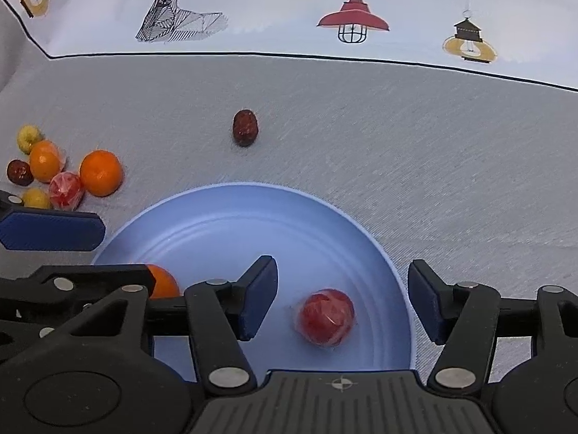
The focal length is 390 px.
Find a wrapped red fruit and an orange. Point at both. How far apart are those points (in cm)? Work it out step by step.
Wrapped red fruit: at (327, 316), depth ≈ 19.5 cm
Orange: at (165, 284), depth ≈ 19.6 cm
Gap in the image plane ≈ 9.3 cm
Depth gap = 19.6 − 19.5 = 0.1 cm
Straight-line distance = √(gap in the image plane² + depth gap²) = √(9.3² + 0.1²) = 9.3 cm
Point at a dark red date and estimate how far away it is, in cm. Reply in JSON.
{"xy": [245, 128], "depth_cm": 30.3}
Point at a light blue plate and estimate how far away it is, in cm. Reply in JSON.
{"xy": [244, 222], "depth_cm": 25.0}
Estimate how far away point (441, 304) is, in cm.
10.2
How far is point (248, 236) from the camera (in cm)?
24.6
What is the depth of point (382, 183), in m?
0.29
